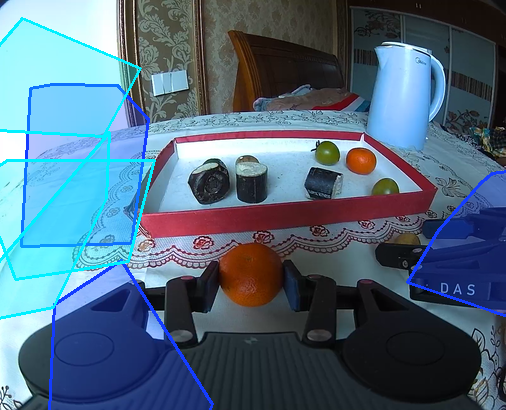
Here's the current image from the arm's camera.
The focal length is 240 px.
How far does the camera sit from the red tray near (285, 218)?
0.203 metres

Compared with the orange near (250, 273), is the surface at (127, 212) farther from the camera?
yes

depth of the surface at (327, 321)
0.067 metres

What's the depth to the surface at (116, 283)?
0.160 metres

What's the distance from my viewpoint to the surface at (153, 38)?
0.668 metres

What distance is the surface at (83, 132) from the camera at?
0.664 metres

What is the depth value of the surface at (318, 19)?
1.686 metres

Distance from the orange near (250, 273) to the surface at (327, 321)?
0.068 metres

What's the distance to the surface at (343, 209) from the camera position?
0.204 metres

